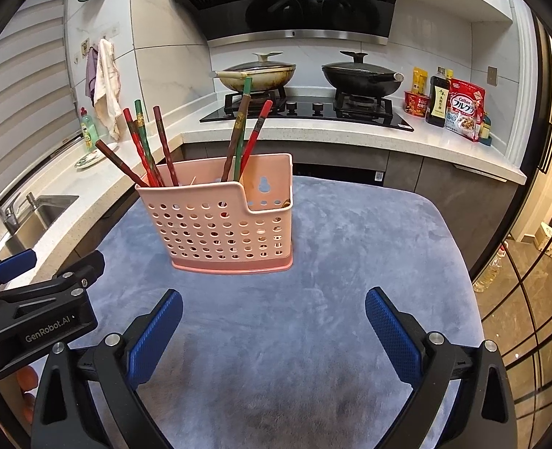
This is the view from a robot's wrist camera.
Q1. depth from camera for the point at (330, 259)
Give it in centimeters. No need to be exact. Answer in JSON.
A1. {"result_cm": 33}

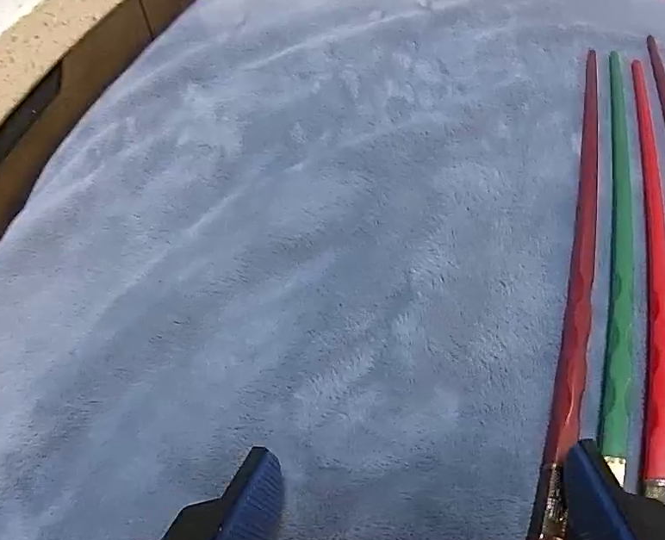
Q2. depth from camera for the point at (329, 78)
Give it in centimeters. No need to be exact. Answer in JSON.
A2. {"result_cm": 23}

